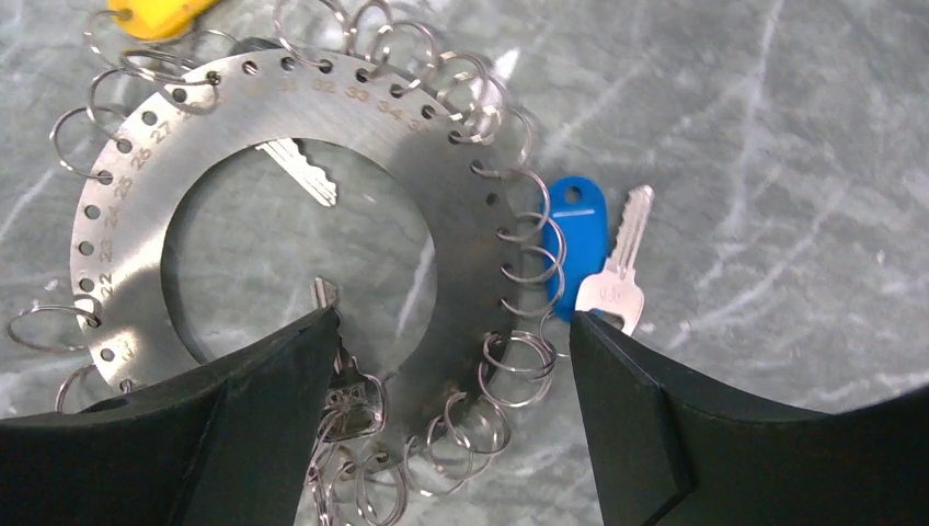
**Question:** Rotate the picture 90 degrees anticlockwise: which edge, bottom or top, is the silver key at pixel x=308, y=174 now closer to?
**Answer:** bottom

**Question:** If the robot visits the silver key at pixel x=308, y=174 first and then the blue tag at pixel x=578, y=202, which way does it travel between them, left or right?
**Answer:** right

**Question:** In an image editor, if I drag the blue tag at pixel x=578, y=202 horizontally until it overlaps the gripper, which direction, right or left, do I drag?
**Answer:** left

